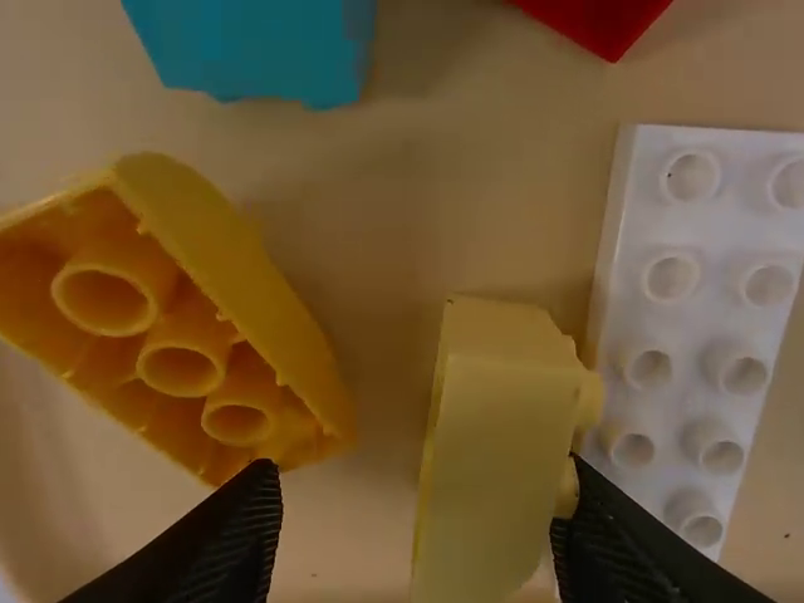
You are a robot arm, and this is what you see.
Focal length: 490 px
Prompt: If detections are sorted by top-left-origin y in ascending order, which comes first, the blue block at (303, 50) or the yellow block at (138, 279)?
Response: the blue block

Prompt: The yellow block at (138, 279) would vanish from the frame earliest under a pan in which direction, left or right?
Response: right

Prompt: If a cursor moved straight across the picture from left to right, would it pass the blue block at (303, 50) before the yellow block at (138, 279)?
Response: no

